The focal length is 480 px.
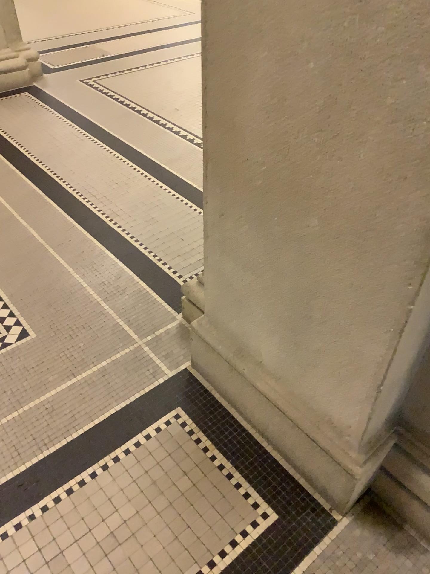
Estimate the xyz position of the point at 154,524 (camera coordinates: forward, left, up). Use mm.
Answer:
(1344, 168, -688)

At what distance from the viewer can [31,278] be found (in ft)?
7.09

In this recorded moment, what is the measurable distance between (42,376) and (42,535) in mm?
568

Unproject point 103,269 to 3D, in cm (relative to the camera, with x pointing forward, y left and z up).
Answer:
(221, 52, 5)

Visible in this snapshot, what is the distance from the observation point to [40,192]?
2744 millimetres

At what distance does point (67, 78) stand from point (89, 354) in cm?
330

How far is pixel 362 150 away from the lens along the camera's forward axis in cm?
84

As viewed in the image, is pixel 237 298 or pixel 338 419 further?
pixel 237 298

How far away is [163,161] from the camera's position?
3029 mm

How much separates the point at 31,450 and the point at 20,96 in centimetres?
333

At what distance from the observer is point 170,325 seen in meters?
1.93

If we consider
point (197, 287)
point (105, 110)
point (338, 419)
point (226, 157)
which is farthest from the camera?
point (105, 110)

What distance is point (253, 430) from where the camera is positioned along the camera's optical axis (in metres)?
1.55

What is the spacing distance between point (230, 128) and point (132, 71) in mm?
3723

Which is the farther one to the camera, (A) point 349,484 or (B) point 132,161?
(B) point 132,161

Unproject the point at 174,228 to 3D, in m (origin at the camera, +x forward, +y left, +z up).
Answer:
(2.46, 0.20, 0.27)

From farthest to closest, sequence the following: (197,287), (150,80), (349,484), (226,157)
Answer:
(150,80)
(197,287)
(349,484)
(226,157)

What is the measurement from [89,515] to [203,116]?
113 centimetres

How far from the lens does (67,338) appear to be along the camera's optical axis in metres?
1.87

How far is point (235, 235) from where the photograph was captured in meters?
1.26

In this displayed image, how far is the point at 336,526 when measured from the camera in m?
1.35

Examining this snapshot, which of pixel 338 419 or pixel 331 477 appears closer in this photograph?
pixel 338 419

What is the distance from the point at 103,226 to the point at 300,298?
157cm
